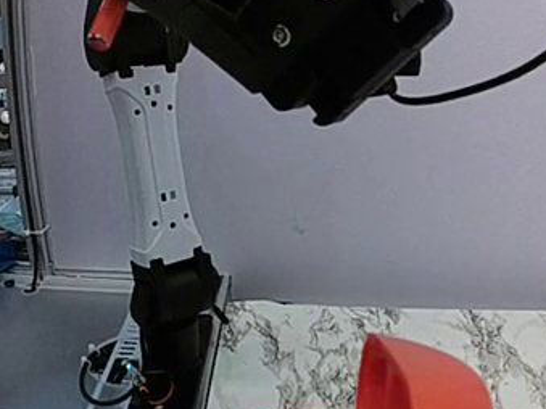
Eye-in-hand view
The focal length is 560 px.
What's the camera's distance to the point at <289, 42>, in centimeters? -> About 17.1 centimeters.
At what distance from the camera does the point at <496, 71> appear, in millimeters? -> About 711 millimeters.
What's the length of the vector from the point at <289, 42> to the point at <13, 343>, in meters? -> About 0.625 meters.
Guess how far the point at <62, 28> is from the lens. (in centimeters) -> About 69.8 centimeters.
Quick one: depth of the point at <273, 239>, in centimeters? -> About 80.4 centimeters.
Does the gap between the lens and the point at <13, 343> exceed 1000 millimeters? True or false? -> False.
